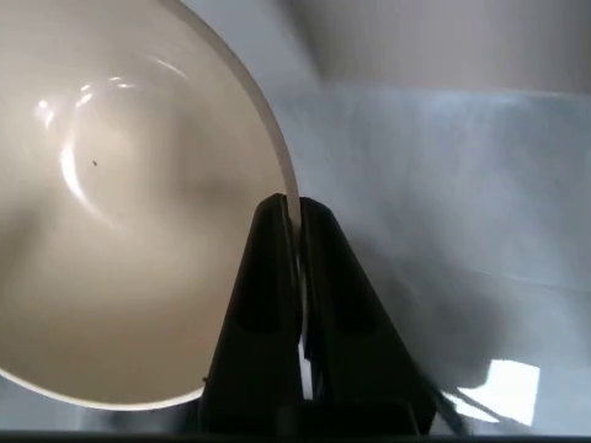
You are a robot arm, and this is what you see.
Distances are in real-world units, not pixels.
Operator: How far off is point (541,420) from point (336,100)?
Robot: ~60.7 cm.
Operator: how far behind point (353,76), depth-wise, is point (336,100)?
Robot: ~12.5 cm.
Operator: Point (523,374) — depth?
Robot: ~65.7 cm.
